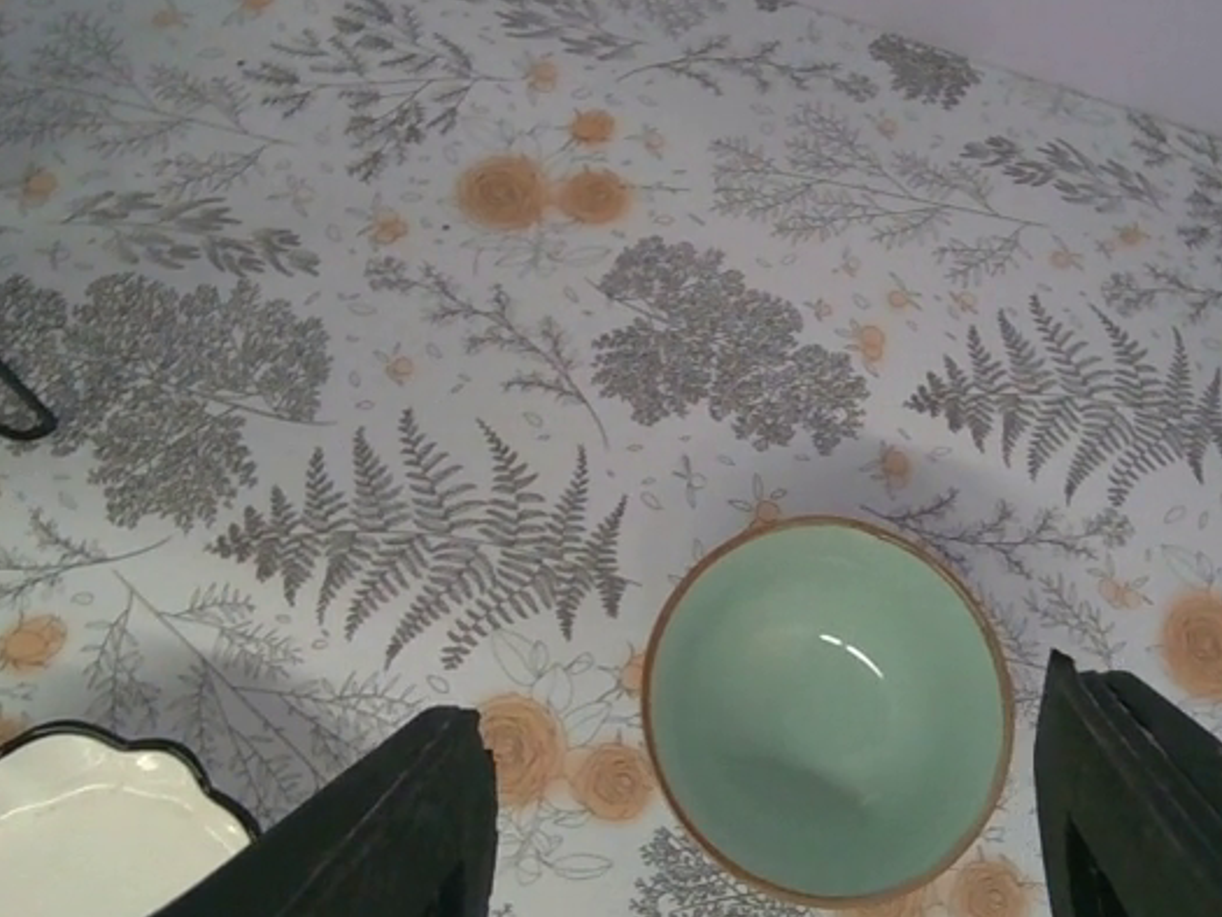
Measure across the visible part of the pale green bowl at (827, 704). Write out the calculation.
Actual size: about 11.8 cm
Opposite edges: (653, 760), (1003, 664)
Size in pixels = sqrt((1003 - 653)^2 + (760 - 664)^2) = 363 px
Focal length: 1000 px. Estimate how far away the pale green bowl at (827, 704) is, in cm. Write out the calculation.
Depth = focal length * actual size / size in pixels = 1000 * 11.8 / 363 = 32.5 cm
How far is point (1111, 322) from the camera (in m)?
0.476
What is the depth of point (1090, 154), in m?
0.511
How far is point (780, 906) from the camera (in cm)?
36.1
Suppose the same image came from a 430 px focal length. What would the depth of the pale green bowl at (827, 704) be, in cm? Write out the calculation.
Depth = focal length * actual size / size in pixels = 430 * 11.8 / 363 = 14.0 cm
